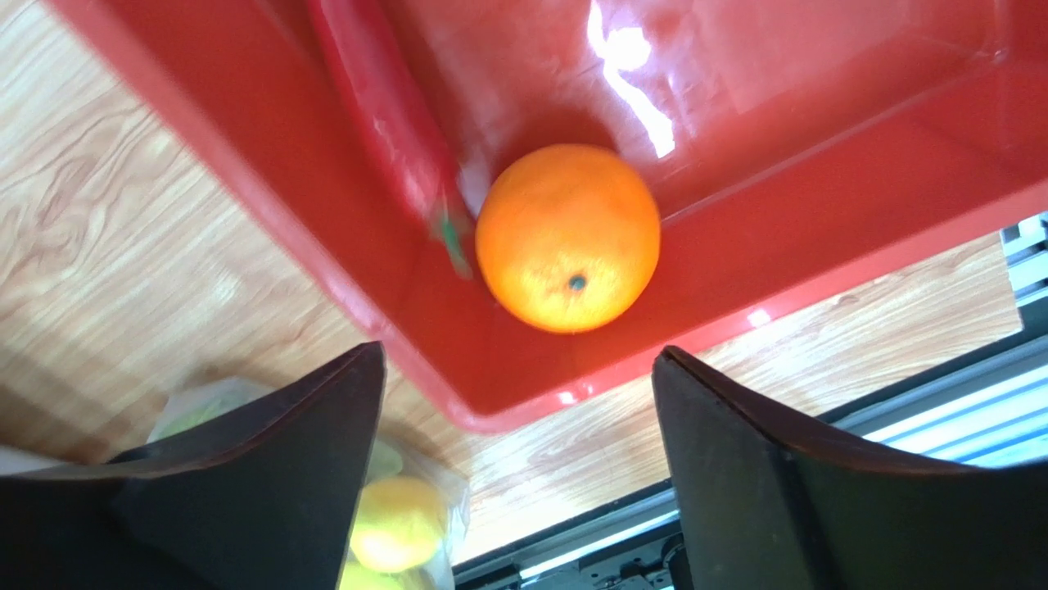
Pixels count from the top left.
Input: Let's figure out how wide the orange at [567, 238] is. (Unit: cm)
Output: 7 cm
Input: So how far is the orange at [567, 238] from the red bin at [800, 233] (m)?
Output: Close to 0.10 m.
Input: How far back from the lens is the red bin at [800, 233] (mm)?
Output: I'd say 214 mm.
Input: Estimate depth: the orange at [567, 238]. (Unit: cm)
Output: The orange at [567, 238] sits about 19 cm away.
